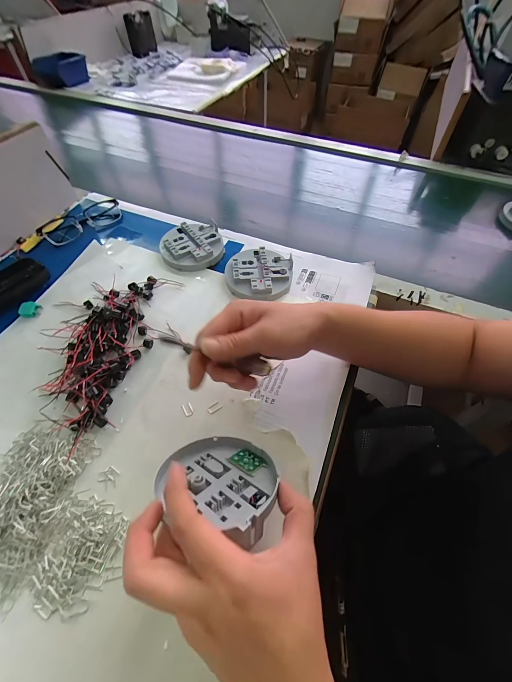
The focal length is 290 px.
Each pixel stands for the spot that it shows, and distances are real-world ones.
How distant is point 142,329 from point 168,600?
0.963 feet

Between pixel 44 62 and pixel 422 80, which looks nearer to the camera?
pixel 44 62

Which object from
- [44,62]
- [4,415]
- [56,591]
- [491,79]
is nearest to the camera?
[56,591]

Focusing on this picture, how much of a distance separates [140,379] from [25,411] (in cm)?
12.9

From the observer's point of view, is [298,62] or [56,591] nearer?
[56,591]

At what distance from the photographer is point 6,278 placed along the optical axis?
423 mm

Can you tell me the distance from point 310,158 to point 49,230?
22.57 inches

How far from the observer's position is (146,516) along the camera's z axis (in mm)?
207

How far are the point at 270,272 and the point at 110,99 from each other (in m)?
0.917

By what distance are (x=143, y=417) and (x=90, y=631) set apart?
6.96 inches

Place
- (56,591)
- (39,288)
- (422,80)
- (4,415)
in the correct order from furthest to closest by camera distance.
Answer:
(422,80)
(39,288)
(4,415)
(56,591)

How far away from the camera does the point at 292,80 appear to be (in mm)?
1792

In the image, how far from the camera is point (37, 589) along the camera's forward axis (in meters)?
0.246

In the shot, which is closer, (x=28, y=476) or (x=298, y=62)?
(x=28, y=476)

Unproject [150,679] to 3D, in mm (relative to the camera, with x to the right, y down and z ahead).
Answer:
(-82, 264, 227)

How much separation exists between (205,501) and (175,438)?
0.314ft

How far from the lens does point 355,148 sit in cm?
70.3

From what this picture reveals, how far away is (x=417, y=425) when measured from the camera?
437mm

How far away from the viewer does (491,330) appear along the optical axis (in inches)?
13.08

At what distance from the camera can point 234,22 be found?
41.72 inches

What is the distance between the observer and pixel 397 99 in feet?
6.492

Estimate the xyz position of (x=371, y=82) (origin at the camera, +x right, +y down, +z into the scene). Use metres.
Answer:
(0.803, -1.805, 2.028)

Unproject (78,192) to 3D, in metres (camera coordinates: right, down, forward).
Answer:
(-0.343, -0.288, 0.562)
